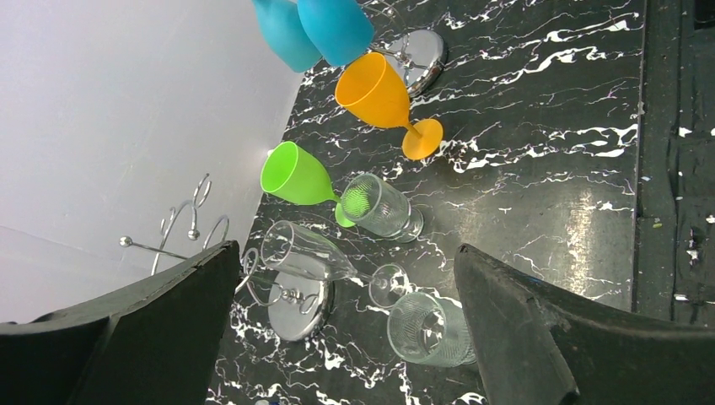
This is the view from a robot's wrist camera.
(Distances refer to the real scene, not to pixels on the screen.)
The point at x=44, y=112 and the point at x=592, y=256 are 800 millimeters apart.
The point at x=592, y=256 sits 379 millimeters from the camera.
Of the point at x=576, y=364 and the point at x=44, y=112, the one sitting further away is the point at x=44, y=112.
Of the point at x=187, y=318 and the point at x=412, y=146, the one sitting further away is the point at x=412, y=146.
